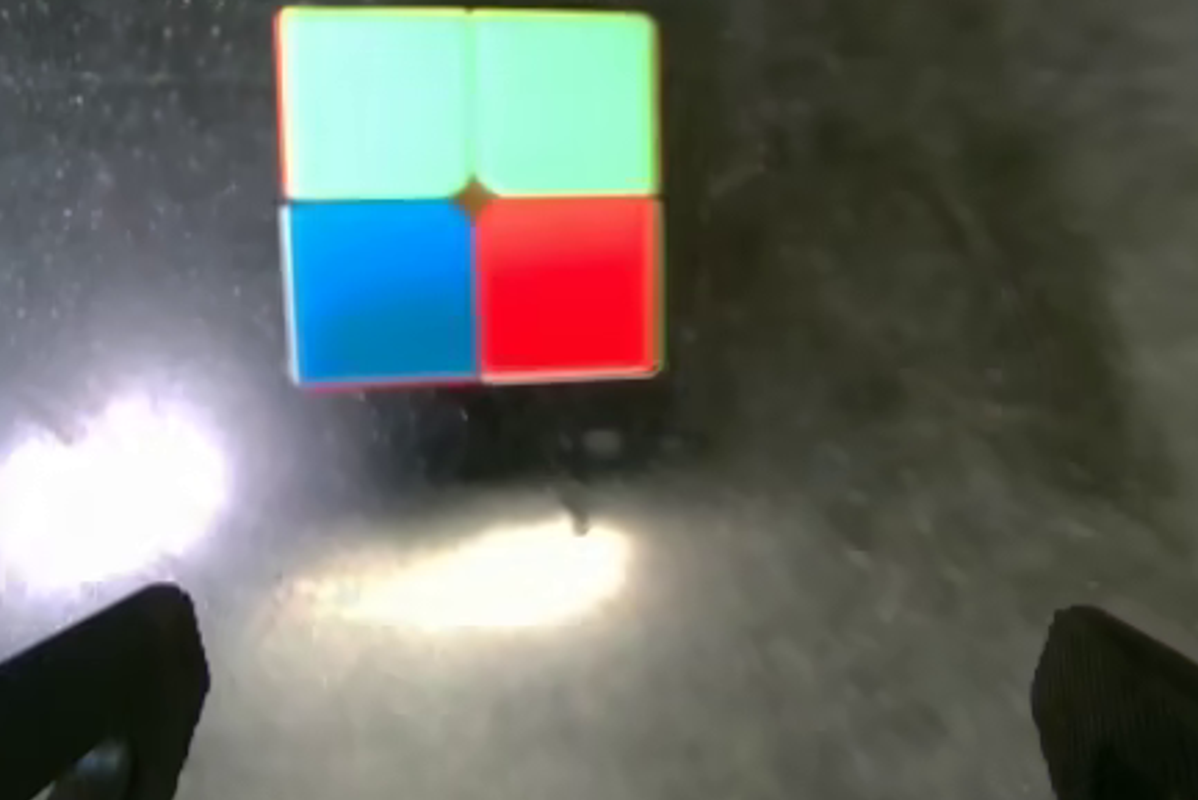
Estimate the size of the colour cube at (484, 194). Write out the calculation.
Physical size ~ 5.0 cm
Endpoints: (283, 198), (656, 192)
Apparent size = sqrt((656 - 283)**2 + (198 - 192)**2) = 373 px
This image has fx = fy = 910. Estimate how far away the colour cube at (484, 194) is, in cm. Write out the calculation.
Depth = focal length * physical size / apparent size = 910 * 5.0 / 373 = 12.2 cm
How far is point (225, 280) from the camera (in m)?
0.167
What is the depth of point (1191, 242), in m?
0.196
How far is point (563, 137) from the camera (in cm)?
12.5
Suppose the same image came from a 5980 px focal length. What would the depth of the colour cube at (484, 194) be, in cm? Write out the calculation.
Depth = focal length * physical size / apparent size = 5980 * 5.0 / 373 = 80.2 cm
